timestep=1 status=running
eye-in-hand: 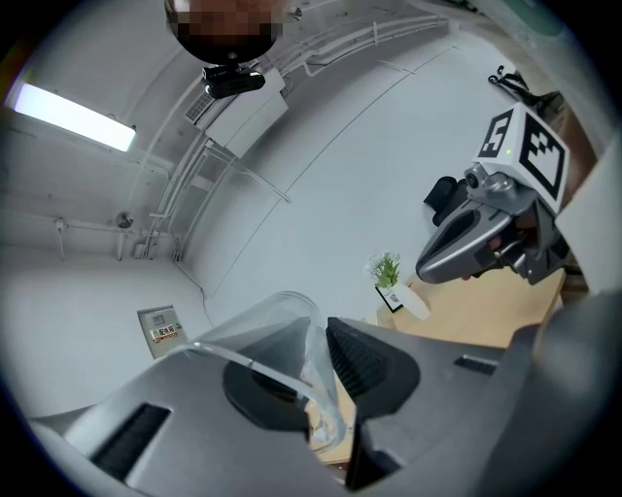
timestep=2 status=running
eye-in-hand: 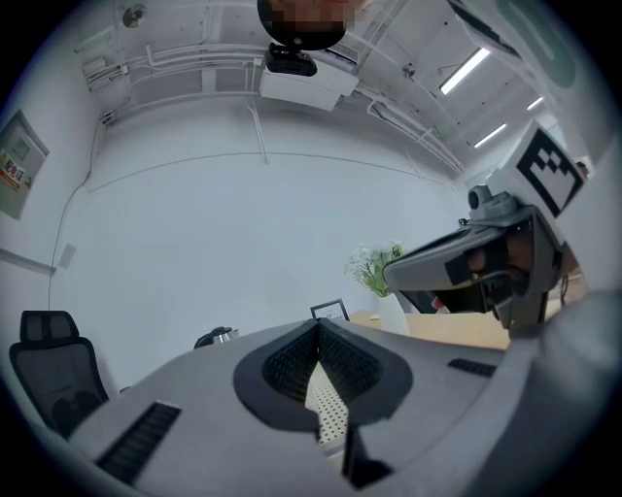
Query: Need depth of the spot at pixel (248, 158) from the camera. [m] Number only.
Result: 0.91
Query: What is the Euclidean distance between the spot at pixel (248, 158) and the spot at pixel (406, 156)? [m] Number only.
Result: 2.44
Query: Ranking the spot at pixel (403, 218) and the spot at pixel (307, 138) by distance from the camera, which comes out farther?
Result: spot at pixel (403, 218)
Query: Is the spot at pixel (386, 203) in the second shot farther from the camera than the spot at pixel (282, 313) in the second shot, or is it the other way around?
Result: spot at pixel (386, 203) in the second shot
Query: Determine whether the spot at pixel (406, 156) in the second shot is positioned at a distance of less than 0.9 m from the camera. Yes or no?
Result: No
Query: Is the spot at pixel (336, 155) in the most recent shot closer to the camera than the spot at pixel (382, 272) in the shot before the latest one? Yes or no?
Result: No
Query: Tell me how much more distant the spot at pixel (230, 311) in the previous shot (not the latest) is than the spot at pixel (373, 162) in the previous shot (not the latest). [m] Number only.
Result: 0.38
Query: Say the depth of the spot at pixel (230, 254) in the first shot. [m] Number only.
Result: 1.47
